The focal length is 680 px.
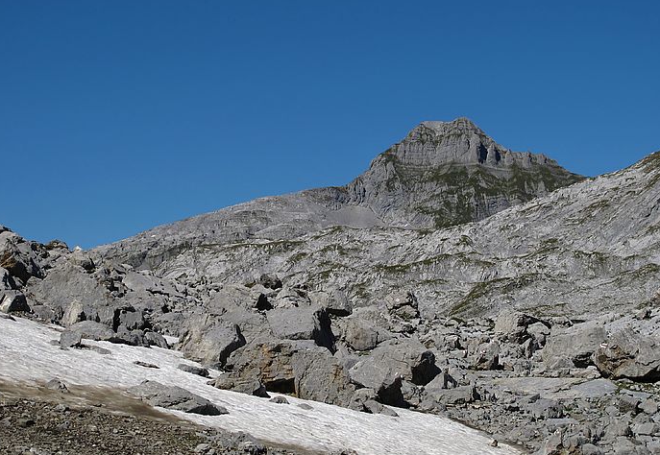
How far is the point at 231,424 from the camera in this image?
28.5m

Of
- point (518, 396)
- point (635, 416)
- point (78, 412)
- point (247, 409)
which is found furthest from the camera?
point (518, 396)

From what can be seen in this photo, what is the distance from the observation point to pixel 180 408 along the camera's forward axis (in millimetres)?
28982

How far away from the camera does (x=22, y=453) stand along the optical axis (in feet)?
62.9

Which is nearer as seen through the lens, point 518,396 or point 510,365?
point 518,396

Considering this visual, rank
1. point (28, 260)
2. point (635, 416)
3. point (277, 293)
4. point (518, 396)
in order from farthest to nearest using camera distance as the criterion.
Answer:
point (277, 293) > point (28, 260) > point (518, 396) > point (635, 416)

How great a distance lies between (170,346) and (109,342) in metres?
6.87

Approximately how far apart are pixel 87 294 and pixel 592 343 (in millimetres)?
39187

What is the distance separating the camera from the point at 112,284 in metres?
56.4

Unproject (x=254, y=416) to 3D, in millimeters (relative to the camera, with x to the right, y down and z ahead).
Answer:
(-3424, 8537, 30558)

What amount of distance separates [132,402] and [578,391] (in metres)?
30.5

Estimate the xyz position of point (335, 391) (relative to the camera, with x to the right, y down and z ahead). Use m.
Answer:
(0.32, 9.07, 37.24)

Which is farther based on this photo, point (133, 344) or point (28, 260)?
point (28, 260)

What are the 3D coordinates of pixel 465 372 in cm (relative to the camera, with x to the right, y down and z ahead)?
(1161, 1248, 5727)

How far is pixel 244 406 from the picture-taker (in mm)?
31934

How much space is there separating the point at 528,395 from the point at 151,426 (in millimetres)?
29057

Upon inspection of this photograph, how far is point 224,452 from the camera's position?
23.6 m

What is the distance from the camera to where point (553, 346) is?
187 feet

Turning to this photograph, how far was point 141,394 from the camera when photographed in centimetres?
3013

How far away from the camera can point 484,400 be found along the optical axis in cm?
4449

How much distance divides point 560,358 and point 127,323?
34085 millimetres

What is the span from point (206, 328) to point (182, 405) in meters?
16.6
